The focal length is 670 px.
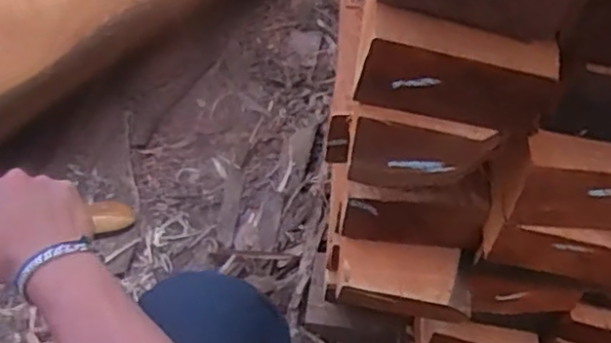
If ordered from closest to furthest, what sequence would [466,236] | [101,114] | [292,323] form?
[466,236] < [292,323] < [101,114]

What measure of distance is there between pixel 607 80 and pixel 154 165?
0.903 m

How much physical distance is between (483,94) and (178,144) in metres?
0.875

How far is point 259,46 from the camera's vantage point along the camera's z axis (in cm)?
139.7

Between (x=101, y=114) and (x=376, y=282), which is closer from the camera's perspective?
(x=376, y=282)

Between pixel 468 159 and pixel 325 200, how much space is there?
0.654 metres

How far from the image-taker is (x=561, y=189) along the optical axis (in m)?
0.490

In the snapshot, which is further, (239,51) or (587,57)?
(239,51)

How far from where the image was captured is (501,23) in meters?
0.419

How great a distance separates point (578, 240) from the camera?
52.6 cm

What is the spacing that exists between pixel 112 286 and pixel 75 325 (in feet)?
0.118

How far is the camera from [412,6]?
42.6 cm

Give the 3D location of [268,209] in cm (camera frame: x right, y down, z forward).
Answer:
(-6.2, 6.3, 114.0)

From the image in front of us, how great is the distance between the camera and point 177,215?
1149 mm

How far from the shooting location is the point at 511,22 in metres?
0.415

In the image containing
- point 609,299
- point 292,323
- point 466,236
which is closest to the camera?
point 466,236

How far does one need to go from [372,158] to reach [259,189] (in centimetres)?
70.2

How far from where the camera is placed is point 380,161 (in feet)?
1.592

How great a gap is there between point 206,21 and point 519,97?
1.006 metres

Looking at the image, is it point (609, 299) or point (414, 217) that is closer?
point (414, 217)

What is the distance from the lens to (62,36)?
1090mm

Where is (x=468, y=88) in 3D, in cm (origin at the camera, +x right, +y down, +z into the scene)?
(10.6, -5.5, 43.7)

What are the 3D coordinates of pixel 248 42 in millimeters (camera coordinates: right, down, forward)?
(-118, -268, 1395)
